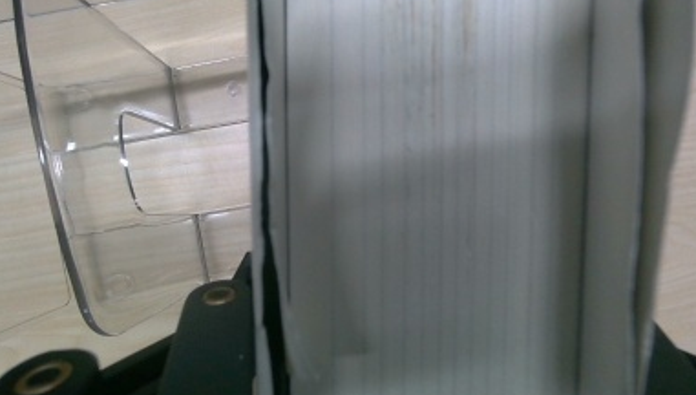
nearer of point (676, 355) and point (117, 191) ... Point (676, 355)
nearer of point (170, 125) and point (485, 88) ... Point (485, 88)
nearer of point (172, 192) and point (525, 194) ... Point (525, 194)
lens-to-point (499, 141) distance ... 0.061 meters
point (525, 194) → point (676, 355) length ... 0.035 meters
distance from point (117, 191) to point (485, 88) ... 0.258 meters
